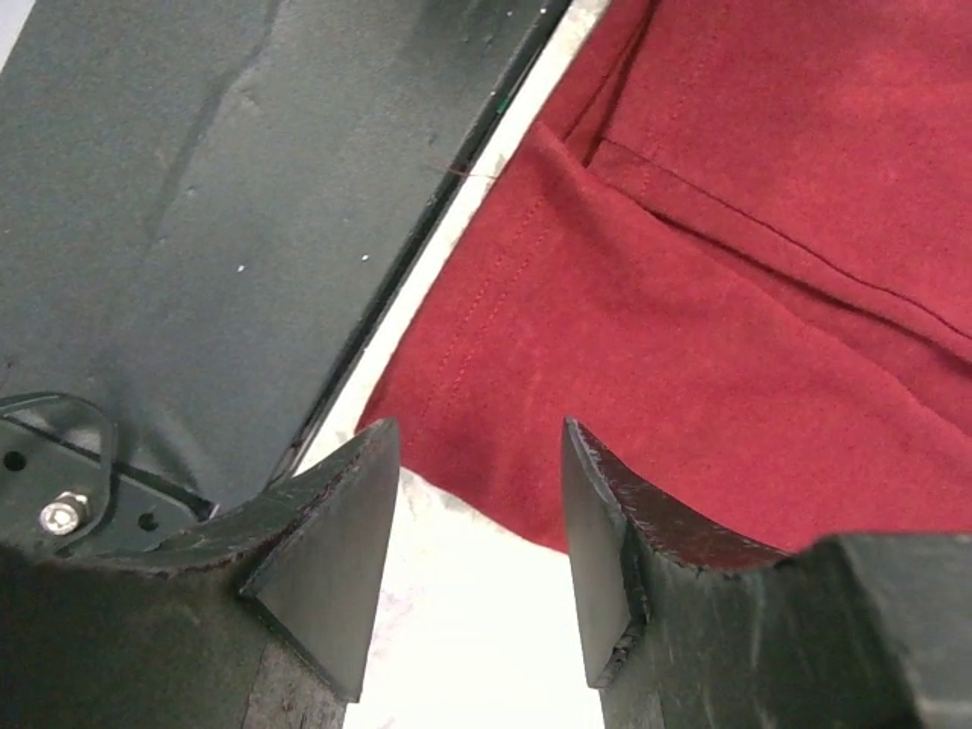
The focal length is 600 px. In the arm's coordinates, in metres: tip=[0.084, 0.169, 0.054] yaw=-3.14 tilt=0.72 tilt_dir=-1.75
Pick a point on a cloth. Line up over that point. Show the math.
Cloth: at (714, 265)
Going straight down, the gripper lands at: (462, 396)
Offset right in the picture ≈ 0.083 m
Offset up in the picture ≈ 0.042 m
Picture right, in the arm's axes = (cos(yaw), sin(yaw)) = (cos(-3.14), sin(-3.14)) = (-1.000, -0.002)
Picture up, in the arm's axes = (-sin(yaw), cos(yaw)) = (0.002, -1.000)
Move = offset right × picture right + offset up × picture up = 0.083 × (-1.000, -0.002) + 0.042 × (0.002, -1.000) = (-0.083, -0.042) m
New position = tip + move = (0.084, 0.169) + (-0.083, -0.042) = (0.001, 0.127) m
Length of the move = √((-0.083)² + (-0.042)²) = 0.093 m
Already lined up (within 0.02 m)? 0.093 ≥ 0.02, so no
